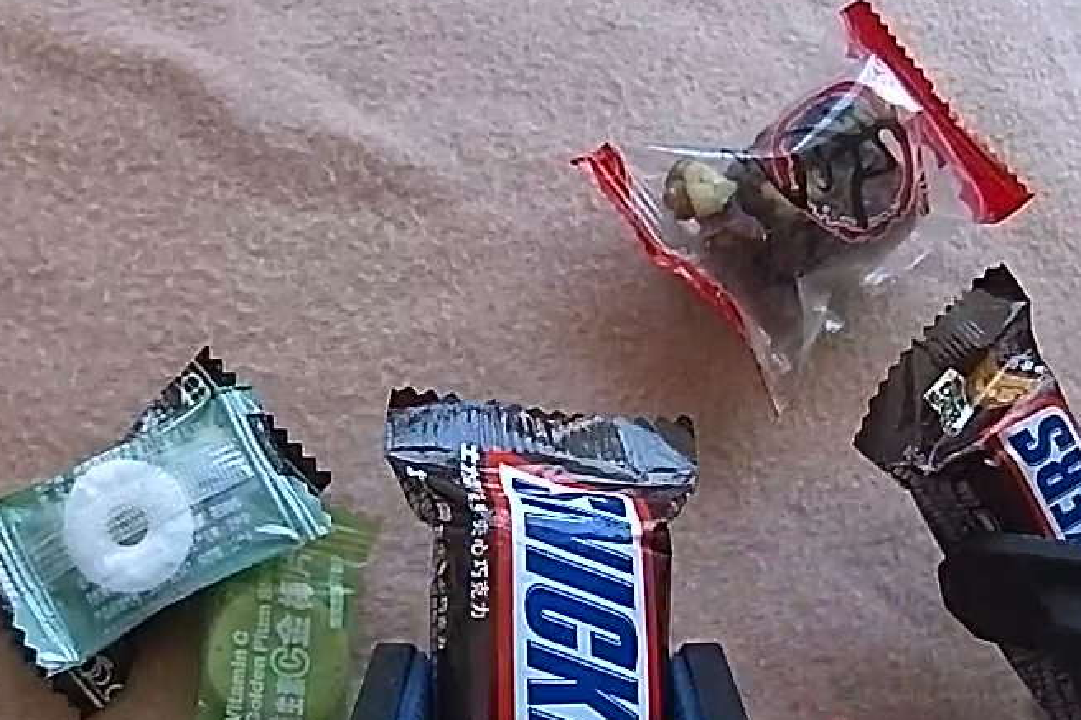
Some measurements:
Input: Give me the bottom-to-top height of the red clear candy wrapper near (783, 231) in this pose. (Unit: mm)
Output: The red clear candy wrapper near (783, 231) stands 30 mm high.
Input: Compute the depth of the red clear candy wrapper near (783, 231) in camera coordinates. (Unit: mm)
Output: The scene depth at the red clear candy wrapper near (783, 231) is 167 mm.
